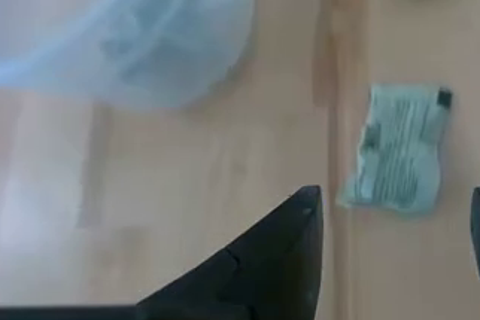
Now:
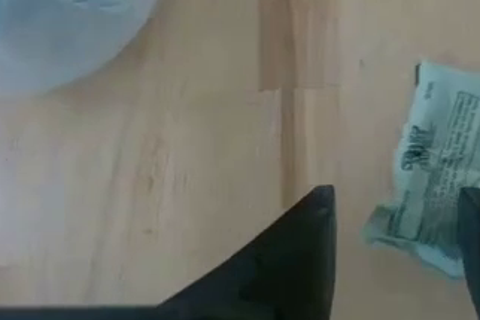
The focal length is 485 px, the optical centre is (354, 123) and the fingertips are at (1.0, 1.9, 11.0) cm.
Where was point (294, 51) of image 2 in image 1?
[337, 80]
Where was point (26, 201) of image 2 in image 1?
[162, 183]
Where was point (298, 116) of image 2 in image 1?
[340, 124]
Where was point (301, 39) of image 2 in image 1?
[342, 71]
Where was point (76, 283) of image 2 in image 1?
[192, 243]
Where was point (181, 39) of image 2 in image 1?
[261, 72]
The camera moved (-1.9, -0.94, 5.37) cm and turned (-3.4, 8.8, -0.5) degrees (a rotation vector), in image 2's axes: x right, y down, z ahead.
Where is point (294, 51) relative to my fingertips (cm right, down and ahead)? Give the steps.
In image 1: (337, 80)
Lens distortion: small
Corrected for the turn = (337, 80) rotated by (3.4, -8.8, 0.5) degrees = (262, 49)
Disparity in x = 262 - 294 = -32 px
Pixels from centre = 262 - 354 = -92 px
Depth = (focal length * move right - pixels from centre * move ahead) / disparity = (485 * (-1.9) - (-92) * 5.37) / (-32) = (-921.5 - (-494.04)) / (-32) = -427.46 / (-32) = 13.4 cm
Right of the camera = (x - centre x) * depth / focal length = (294 - 354) * 13.4 / 485 = -1.7 cm
Down from the camera = (y - centre y) * depth / focal length = (51 - 123) * 13.4 / 485 = -2.0 cm
Offset = (right, down, depth) - fingertips = (-1.7, -2.0, 13.4) - (1.0, 1.9, 11.0) = (-2.7, -3.9, 2.4) cm
Between the fingers? no
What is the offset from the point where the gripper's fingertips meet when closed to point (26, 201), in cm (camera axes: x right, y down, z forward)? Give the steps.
In image 1: (162, 183)
Lens distortion: small
Corrected for the turn = (162, 183) rotated by (3.4, -8.8, 0.5) degrees = (70, 155)
Disparity in y = 155 - 201 = -46 px
Pixels from centre = 155 - 123 = 32 px
Depth = (focal length * move down - pixels from centre * move ahead) / disparity = (485 * (-0.94) - 32 * 5.37) / (-46) = (-455.9 - 171.84) / (-46) = -627.74 / (-46) = 13.6 cm
Right of the camera = (x - centre x) * depth / focal length = (26 - 354) * 13.6 / 485 = -9.2 cm
Down from the camera = (y - centre y) * depth / focal length = (201 - 123) * 13.6 / 485 = 2.2 cm
Offset = (right, down, depth) - fingertips = (-9.2, 2.2, 13.6) - (1.0, 1.9, 11.0) = (-10.2, 0.3, 2.6) cm
Between the fingers? no
